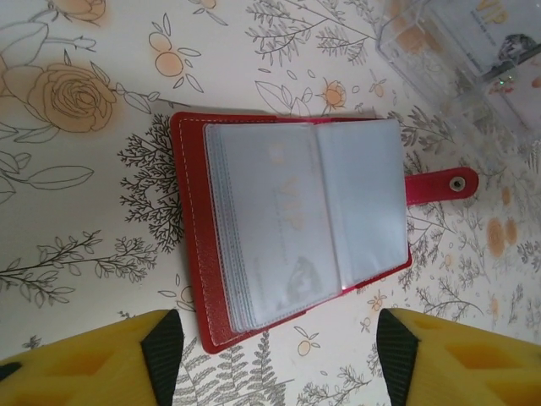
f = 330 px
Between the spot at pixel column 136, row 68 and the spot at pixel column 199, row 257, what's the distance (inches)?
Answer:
3.3
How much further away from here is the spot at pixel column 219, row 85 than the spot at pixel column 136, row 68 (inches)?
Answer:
0.9
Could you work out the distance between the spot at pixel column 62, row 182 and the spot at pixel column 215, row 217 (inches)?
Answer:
2.3
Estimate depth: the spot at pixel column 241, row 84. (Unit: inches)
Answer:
6.6
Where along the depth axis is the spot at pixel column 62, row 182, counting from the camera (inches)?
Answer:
4.7
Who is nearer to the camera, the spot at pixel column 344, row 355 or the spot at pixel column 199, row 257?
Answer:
spot at pixel column 199, row 257
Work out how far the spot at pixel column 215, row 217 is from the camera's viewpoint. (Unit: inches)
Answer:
5.7
